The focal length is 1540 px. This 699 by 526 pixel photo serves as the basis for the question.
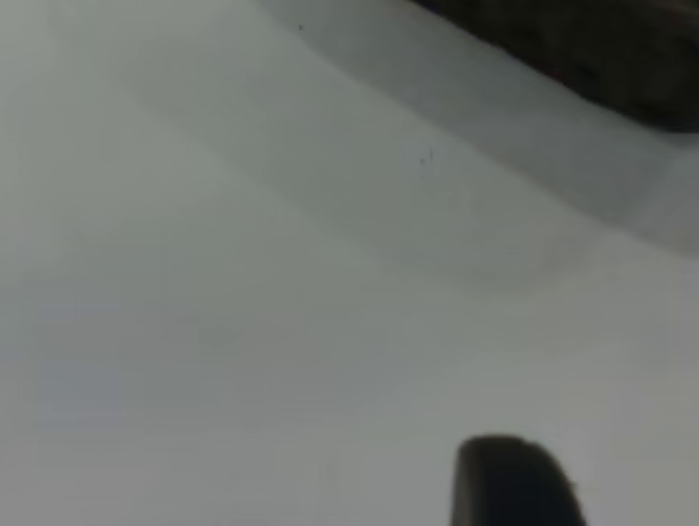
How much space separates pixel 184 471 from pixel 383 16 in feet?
0.539

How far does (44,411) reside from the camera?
0.438 meters

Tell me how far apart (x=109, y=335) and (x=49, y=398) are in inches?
1.00

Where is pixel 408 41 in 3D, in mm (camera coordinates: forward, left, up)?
(496, -19, 71)

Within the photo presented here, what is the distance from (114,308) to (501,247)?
0.117 m

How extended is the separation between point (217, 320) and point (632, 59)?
14.1cm

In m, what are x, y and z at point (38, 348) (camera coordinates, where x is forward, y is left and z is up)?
(0.446, 0.091, -0.025)

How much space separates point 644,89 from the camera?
0.462 meters

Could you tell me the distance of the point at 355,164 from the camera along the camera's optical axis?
0.476 m

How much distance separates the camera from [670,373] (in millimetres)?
454

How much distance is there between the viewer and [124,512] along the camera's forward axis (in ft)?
1.403

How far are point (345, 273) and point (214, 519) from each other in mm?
84

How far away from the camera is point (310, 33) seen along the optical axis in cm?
49.5

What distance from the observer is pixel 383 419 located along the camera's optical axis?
17.43 inches

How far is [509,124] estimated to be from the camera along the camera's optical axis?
48.5 cm

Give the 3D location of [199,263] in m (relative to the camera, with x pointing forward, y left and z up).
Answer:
(0.460, 0.045, 0.000)

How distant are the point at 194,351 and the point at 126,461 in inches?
1.50

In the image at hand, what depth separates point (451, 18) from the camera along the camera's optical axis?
496 millimetres
